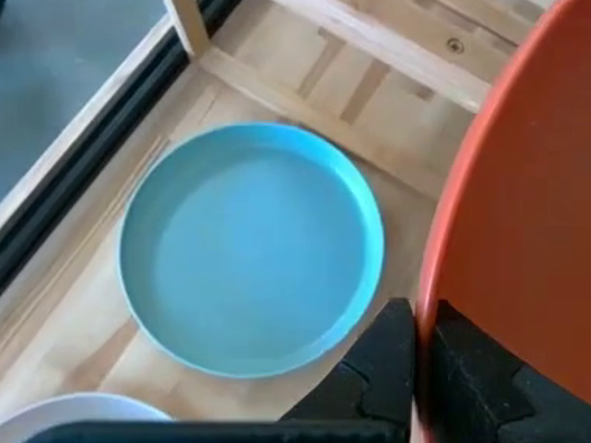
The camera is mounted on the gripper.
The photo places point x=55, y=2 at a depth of 1.516 meters.
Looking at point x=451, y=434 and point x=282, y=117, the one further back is point x=282, y=117.
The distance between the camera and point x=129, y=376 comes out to 0.367 meters.
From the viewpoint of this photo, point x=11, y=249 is 0.381 meters away.
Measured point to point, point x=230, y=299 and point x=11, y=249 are 0.153 meters apart.
